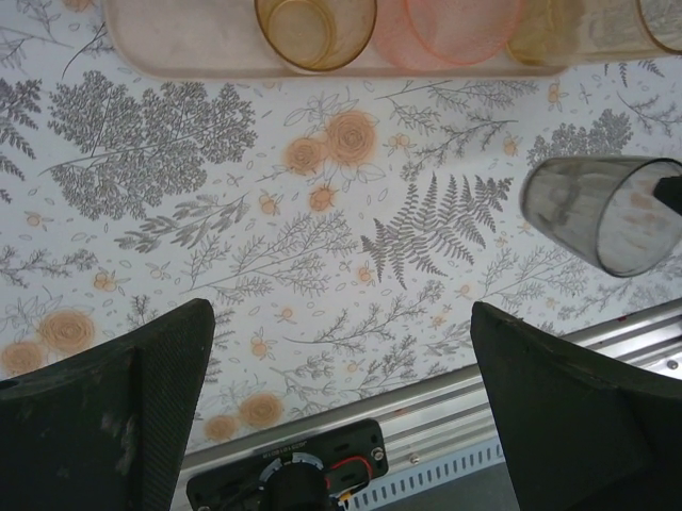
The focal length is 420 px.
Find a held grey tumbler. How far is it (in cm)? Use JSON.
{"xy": [601, 214], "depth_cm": 23.9}
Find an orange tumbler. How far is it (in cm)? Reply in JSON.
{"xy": [315, 29], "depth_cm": 31.6}
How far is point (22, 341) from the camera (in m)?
0.333
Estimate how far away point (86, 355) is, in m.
0.093
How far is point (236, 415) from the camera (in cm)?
39.6
